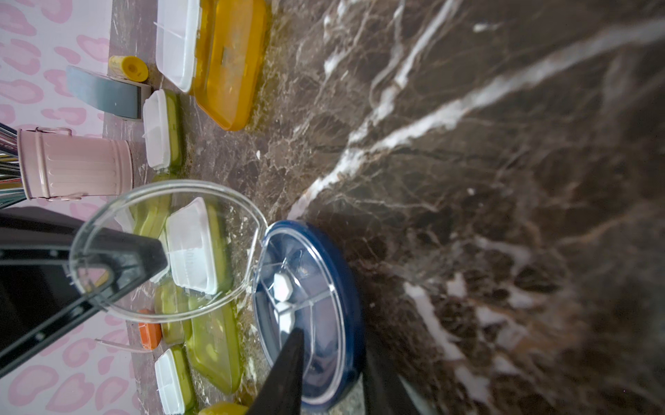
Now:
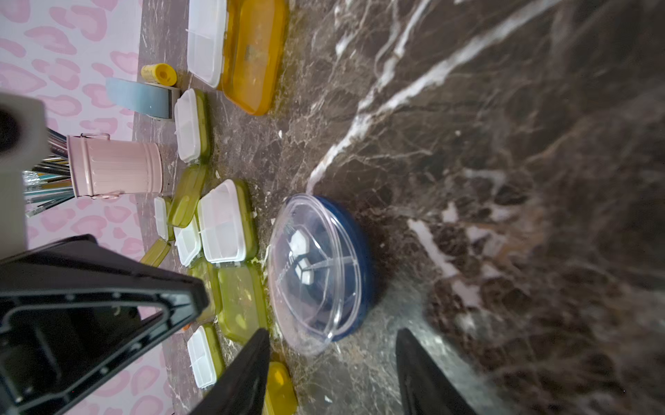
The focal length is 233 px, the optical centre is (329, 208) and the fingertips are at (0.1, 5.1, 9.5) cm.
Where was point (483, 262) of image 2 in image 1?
[496, 353]
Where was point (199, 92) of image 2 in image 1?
[171, 93]
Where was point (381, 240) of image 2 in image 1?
[372, 300]
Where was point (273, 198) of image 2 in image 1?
[250, 226]
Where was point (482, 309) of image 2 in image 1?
[492, 407]
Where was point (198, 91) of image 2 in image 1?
[169, 92]
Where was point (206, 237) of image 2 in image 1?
[173, 259]
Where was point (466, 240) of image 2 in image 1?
[476, 322]
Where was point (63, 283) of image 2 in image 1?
out of view
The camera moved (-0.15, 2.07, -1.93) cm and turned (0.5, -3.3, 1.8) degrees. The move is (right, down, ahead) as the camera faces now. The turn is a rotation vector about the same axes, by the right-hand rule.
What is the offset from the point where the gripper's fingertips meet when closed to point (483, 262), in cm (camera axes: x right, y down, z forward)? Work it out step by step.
Same point in image 1: (496, 353)
Lens distortion: small
With the camera's turn undone = (496, 353) rotated by (-0.5, 3.3, -1.8) degrees = (523, 357)
Shift in y = 357 − 262 = 95 px
Pixels from centre = 357 − 208 = 149 px
Depth = (focal length × move down − pixels from centre × move ahead) / shift = (233 × 2.07 − 149 × (-1.93)) / 95 = (482.31 − (-287.57)) / 95 = 769.88 / 95 = 8.1 cm
Right of the camera = (x − centre x) × depth / focal length = (483 − 329) × 8.1 / 233 = 5.4 cm
Down from the camera = (y − centre y) × depth / focal length = (262 − 208) × 8.1 / 233 = 1.9 cm
From the fingertips = (right, down, depth) − fingertips = (5.4, 1.9, 8.1) − (0.1, 5.1, 9.5) = (5.3, -3.2, -1.4) cm
Between the fingers? no
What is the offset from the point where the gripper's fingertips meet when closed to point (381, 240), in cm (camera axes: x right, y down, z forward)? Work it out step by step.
Same point in image 1: (372, 300)
Lens distortion: small
With the camera's turn undone = (372, 300) rotated by (-0.5, 3.3, -1.8) degrees = (389, 302)
Shift in y = 302 − 240 = 62 px
Pixels from centre = 302 − 208 = 94 px
Depth = (focal length × move down − pixels from centre × move ahead) / shift = (233 × 2.07 − 94 × (-1.93)) / 62 = (482.31 − (-181.42)) / 62 = 663.73 / 62 = 10.7 cm
Right of the camera = (x − centre x) × depth / focal length = (381 − 329) × 10.7 / 233 = 2.4 cm
Down from the camera = (y − centre y) × depth / focal length = (240 − 208) × 10.7 / 233 = 1.5 cm
From the fingertips = (right, down, depth) − fingertips = (2.4, 1.5, 10.7) − (0.1, 5.1, 9.5) = (2.3, -3.6, 1.2) cm
Between the fingers? no
